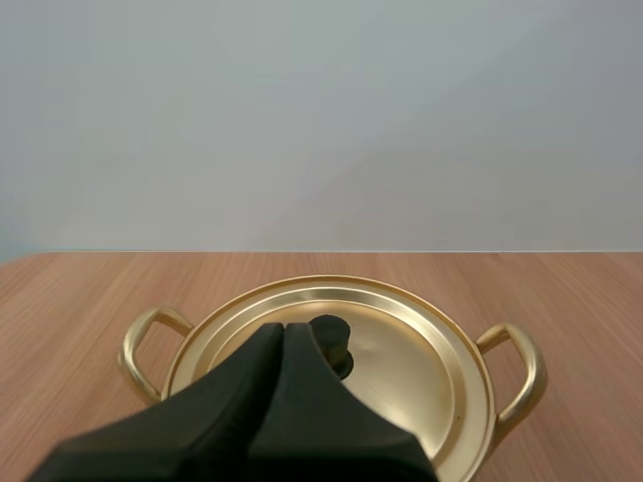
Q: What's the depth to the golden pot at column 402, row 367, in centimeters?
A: 21.8 centimeters.
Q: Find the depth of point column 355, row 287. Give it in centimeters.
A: 27.0 centimeters.
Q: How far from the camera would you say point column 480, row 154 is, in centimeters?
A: 39.3 centimeters.
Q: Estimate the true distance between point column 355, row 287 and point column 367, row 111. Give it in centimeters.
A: 18.4 centimeters.
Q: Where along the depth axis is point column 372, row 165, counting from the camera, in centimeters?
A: 39.6 centimeters.
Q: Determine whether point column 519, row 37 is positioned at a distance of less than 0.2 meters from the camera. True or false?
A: False.
